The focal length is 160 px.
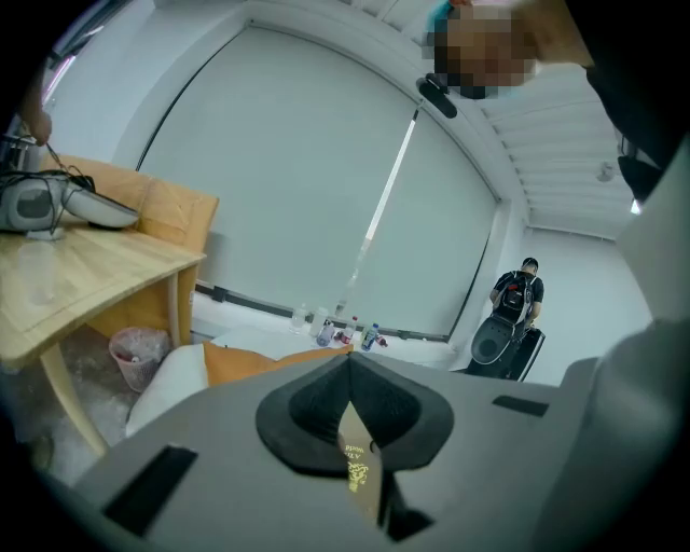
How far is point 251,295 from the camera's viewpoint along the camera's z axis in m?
0.975

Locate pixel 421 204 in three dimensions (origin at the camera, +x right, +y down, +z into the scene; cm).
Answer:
(64.6, -61.0, 127.8)

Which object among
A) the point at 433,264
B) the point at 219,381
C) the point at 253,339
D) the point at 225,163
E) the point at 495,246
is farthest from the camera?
the point at 495,246

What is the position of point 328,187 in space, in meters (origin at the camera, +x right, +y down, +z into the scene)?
(-0.118, -0.573, 0.987)

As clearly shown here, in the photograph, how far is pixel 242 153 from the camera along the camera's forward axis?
0.750 metres

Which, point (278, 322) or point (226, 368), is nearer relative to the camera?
point (226, 368)

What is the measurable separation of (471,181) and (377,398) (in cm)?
233.6

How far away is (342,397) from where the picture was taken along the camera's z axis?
0.308 feet

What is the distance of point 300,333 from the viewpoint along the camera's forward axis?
100.8 cm

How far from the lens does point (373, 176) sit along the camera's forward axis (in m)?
1.076

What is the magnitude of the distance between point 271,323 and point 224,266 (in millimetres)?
466

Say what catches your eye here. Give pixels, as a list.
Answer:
- book (356, 458)

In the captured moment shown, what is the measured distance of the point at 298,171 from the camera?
0.899 m

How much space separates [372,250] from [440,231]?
788 mm

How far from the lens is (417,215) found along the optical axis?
1.291m

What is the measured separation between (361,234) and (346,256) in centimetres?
19.1

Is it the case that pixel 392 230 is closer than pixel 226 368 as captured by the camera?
No

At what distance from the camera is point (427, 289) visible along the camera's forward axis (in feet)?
5.053
